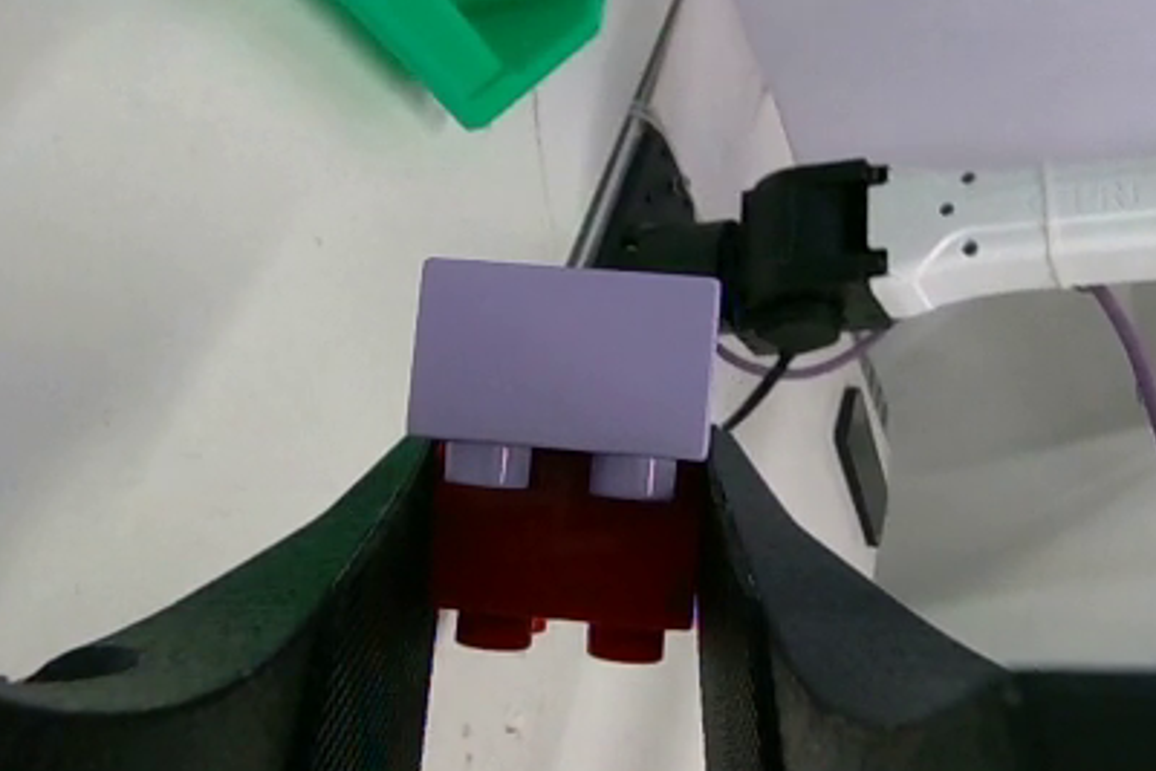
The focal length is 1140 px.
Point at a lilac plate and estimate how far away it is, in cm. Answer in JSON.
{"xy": [562, 359], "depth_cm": 11.5}
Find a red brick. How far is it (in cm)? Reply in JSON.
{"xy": [562, 581], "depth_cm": 12.1}
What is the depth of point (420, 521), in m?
0.124
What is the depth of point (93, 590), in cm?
31.4
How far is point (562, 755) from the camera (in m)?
0.530
